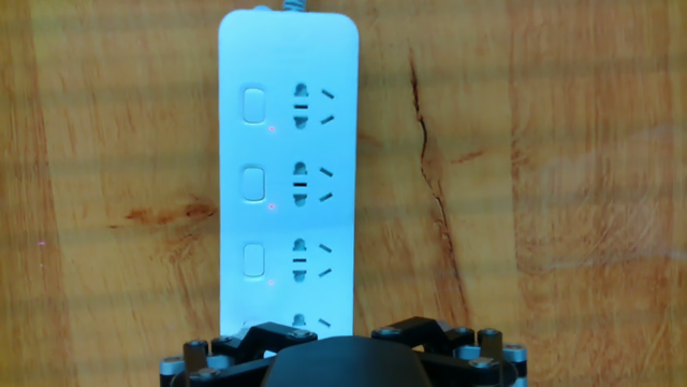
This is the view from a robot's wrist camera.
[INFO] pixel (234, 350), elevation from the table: 5.5 inches
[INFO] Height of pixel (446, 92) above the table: 0.0 inches
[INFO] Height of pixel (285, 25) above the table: 1.1 inches
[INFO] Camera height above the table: 11.6 inches
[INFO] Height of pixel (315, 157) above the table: 1.1 inches
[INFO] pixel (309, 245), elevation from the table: 1.1 inches
